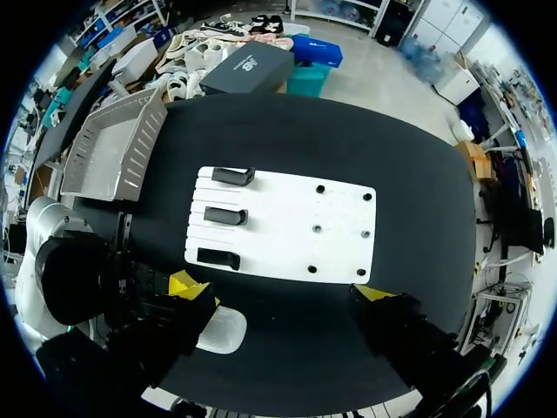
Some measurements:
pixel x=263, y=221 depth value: 27 cm
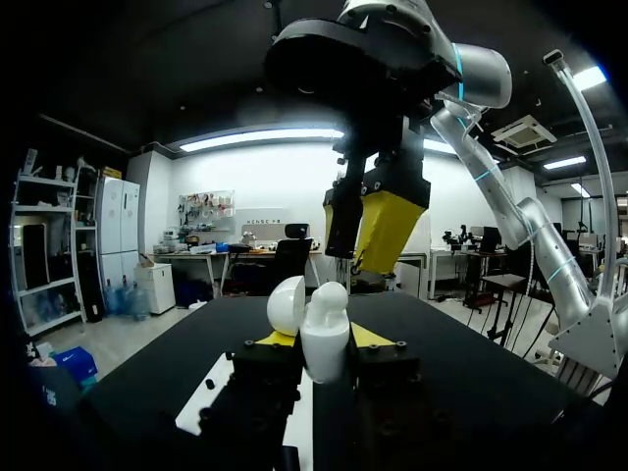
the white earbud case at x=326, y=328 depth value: 9 cm
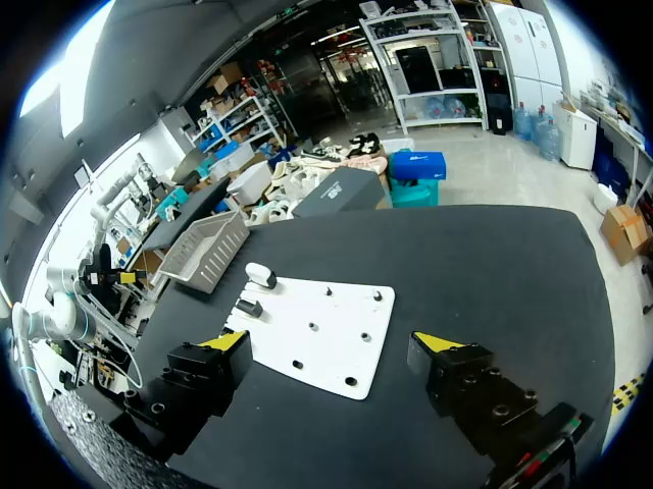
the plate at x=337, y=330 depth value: 28 cm
